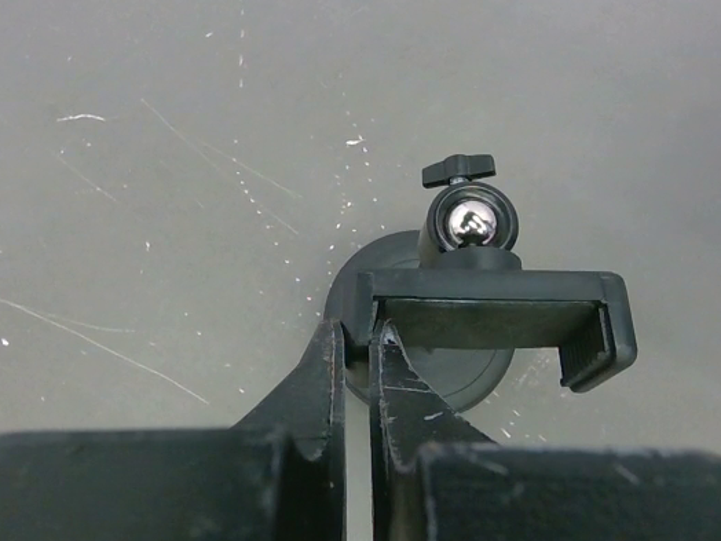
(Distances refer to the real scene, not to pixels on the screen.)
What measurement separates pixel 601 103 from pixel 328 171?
0.198 metres

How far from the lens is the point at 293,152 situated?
1.273ft

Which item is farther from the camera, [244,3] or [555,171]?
[244,3]

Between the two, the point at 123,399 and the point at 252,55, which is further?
the point at 252,55

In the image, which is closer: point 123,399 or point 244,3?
point 123,399

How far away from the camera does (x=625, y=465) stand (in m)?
0.033

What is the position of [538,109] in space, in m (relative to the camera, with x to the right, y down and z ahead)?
(0.126, -0.114, 0.379)

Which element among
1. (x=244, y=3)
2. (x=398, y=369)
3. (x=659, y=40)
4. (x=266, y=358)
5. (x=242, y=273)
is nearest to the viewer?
(x=398, y=369)

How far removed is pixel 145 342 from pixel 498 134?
0.910 feet

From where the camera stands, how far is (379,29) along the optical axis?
1.379 feet

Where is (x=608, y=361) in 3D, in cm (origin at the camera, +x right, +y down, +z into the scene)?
(6.0, 2.2, 13.0)

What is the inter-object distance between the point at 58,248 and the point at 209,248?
11.4 cm

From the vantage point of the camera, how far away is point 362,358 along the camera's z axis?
0.121 meters

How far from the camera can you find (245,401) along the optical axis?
0.328 meters

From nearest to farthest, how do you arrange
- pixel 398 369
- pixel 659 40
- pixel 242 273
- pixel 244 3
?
pixel 398 369 < pixel 242 273 < pixel 659 40 < pixel 244 3

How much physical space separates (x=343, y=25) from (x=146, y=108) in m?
0.168

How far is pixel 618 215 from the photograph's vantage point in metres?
0.344

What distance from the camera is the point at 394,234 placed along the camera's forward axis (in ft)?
1.122

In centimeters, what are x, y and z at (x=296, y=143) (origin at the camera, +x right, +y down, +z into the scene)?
(-4.7, -9.2, 39.0)

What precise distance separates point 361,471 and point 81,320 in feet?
1.003

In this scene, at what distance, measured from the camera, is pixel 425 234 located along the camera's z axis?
16.3 cm

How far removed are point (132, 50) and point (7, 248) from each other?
0.188 metres

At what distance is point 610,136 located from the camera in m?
0.365
